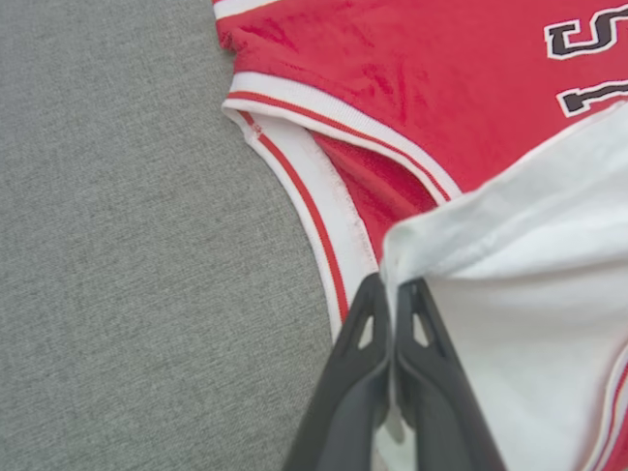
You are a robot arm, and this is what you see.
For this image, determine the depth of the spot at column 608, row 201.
12.6 cm.

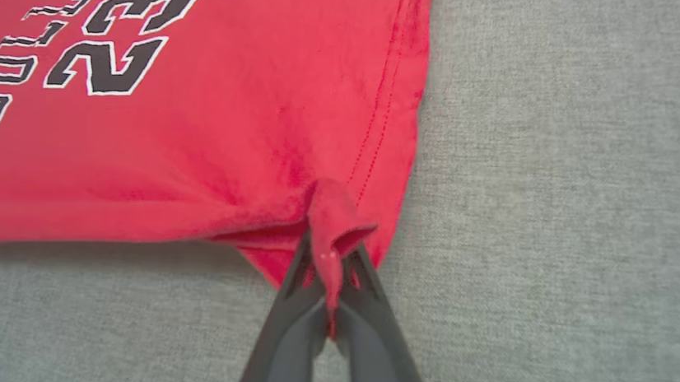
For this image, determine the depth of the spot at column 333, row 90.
17.4 cm.

